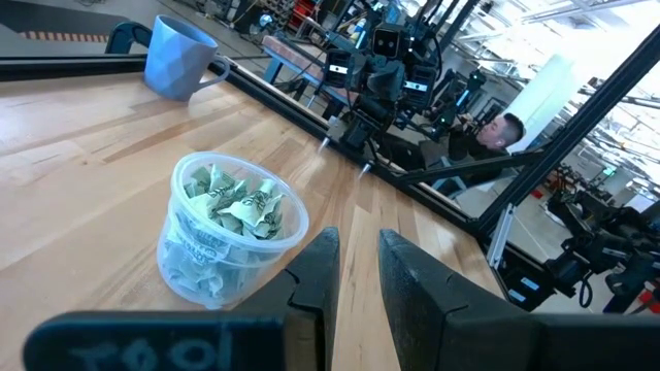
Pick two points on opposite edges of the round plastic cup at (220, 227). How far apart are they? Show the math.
Physical size ~ 8.7 cm
Endpoints: (171, 179), (263, 270)
Size in pixels = sqrt((263 - 171)**2 + (270 - 179)**2) = 129 px
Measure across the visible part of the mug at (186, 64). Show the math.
Physical size ~ 11.8 cm
Endpoints: (178, 99), (196, 28)
Size in pixels = sqrt((196 - 178)**2 + (99 - 28)**2) = 73 px
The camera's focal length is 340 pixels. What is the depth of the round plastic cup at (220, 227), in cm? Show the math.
Distance = focal length * physical size / size in pixels = 340 * 8.7 / 129 = 22.9 cm
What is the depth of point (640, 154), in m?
3.404
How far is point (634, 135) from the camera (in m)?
3.470
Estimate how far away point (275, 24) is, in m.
4.360
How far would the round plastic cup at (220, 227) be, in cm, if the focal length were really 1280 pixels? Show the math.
Distance = focal length * physical size / size in pixels = 1280 * 8.7 / 129 = 86.3 cm
